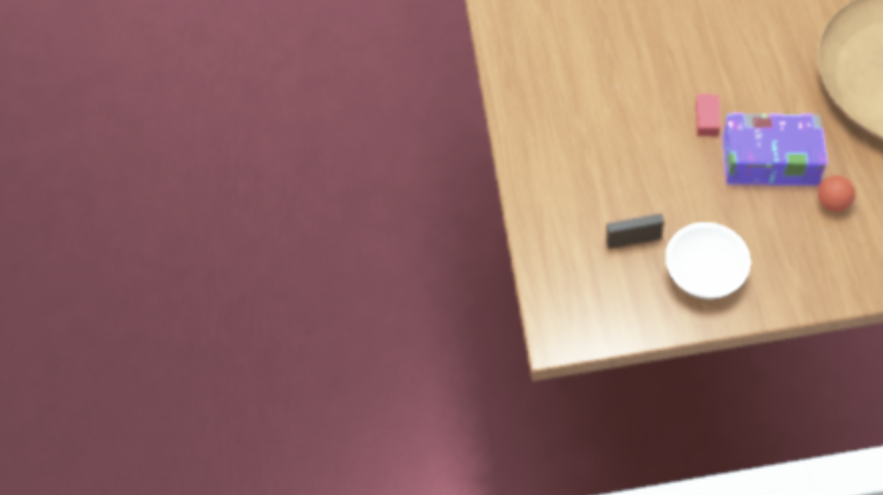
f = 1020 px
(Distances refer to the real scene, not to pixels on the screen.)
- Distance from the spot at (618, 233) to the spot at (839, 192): 10 in
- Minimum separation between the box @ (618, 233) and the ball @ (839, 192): 7 in
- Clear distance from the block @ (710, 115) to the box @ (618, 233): 6 in
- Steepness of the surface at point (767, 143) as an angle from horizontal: 0°
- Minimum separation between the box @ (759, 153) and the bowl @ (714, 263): 3 in
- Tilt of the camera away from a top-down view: 30°
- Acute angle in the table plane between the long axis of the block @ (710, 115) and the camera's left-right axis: 84°
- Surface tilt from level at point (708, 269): 0°
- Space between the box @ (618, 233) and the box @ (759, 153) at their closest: 4 in
